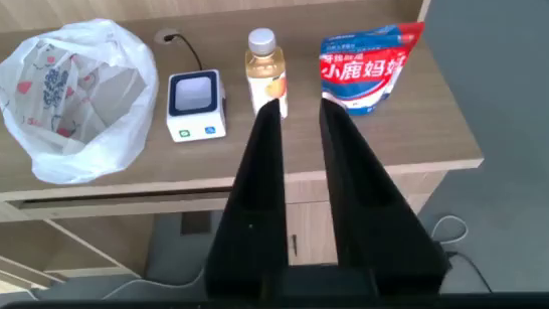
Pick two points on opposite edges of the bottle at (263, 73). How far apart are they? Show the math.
Actual size ~ 6.0 cm
Edge pixels: (247, 75), (286, 71)
Size in pixels = sqrt((286 - 247)**2 + (75 - 71)**2) = 39 px
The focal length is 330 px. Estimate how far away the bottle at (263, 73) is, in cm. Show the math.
Distance from the camera = focal length * actual size / size in pixels = 330 * 6.0 / 39 = 50.8 cm
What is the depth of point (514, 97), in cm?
162.6
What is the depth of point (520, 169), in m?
1.40
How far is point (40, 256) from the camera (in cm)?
104.0
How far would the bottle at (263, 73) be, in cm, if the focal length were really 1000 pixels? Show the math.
Distance from the camera = focal length * actual size / size in pixels = 1000 * 6.0 / 39 = 153.8 cm
